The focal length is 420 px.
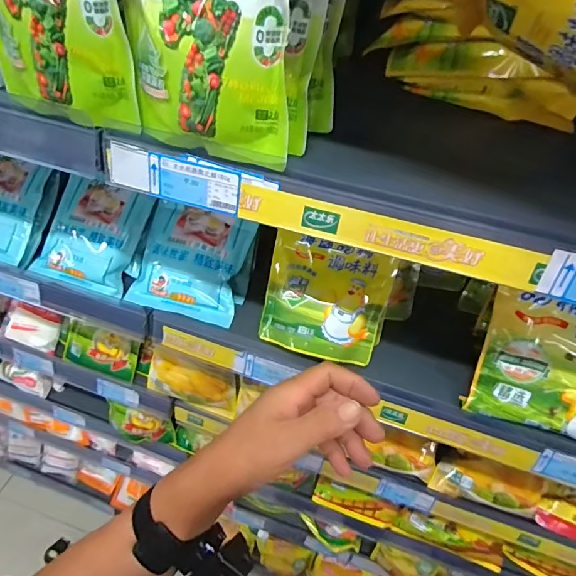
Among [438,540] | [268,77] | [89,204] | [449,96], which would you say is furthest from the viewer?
[438,540]

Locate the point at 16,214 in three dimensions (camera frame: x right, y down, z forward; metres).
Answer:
(-0.378, -0.102, 0.591)

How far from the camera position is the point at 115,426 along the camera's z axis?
890 mm

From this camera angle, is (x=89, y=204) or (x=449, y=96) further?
(x=89, y=204)

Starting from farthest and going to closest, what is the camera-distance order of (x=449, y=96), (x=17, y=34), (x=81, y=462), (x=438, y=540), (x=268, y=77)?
(x=81, y=462)
(x=438, y=540)
(x=449, y=96)
(x=17, y=34)
(x=268, y=77)

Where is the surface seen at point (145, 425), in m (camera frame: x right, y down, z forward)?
(-0.279, 0.271, 0.834)

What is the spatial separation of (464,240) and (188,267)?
1.161 feet

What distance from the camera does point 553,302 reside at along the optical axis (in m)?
0.453

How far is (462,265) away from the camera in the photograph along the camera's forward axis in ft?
1.083

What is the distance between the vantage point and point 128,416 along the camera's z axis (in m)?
0.827

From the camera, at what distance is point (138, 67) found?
0.334 metres

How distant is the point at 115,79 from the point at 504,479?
67.5cm

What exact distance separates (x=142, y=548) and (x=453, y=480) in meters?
0.472

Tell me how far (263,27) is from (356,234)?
16.0 cm

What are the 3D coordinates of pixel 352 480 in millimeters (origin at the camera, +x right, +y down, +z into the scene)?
(118, 353, 775)

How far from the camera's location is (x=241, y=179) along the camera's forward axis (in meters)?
0.349

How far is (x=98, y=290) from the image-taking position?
56.5 cm

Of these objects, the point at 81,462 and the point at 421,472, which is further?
the point at 81,462

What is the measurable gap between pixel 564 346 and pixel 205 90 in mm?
430

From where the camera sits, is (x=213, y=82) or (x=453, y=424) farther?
(x=453, y=424)

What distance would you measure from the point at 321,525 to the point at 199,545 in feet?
2.294

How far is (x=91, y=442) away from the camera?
107.8 centimetres

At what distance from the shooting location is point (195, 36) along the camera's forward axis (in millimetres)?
294
